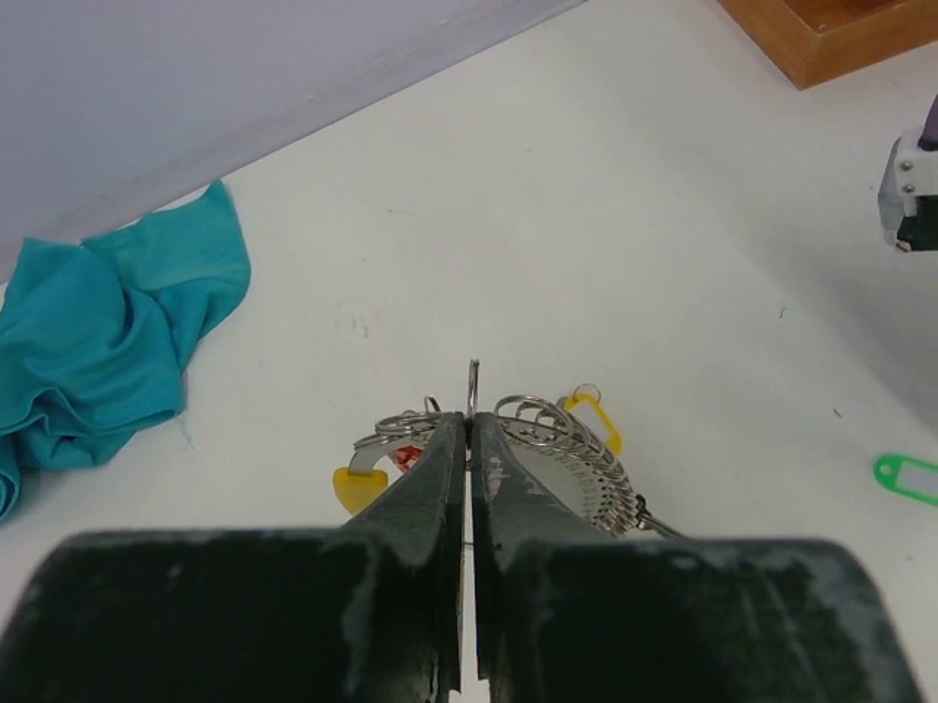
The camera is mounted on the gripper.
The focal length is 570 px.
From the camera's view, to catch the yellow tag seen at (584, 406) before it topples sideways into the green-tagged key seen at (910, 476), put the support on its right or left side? right
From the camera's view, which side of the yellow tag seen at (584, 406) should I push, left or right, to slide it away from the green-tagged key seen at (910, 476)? right
